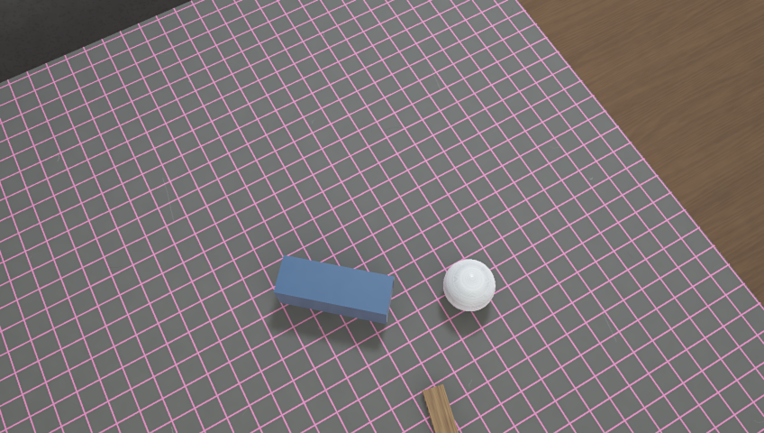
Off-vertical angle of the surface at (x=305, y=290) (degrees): 90 deg
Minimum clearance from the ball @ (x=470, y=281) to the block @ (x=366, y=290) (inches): 1.7 inches
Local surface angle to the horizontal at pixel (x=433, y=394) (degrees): 0 deg
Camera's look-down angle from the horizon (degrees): 69 deg
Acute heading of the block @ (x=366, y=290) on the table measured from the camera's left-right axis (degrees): 12 deg
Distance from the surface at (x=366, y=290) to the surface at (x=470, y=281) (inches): 3.4 inches
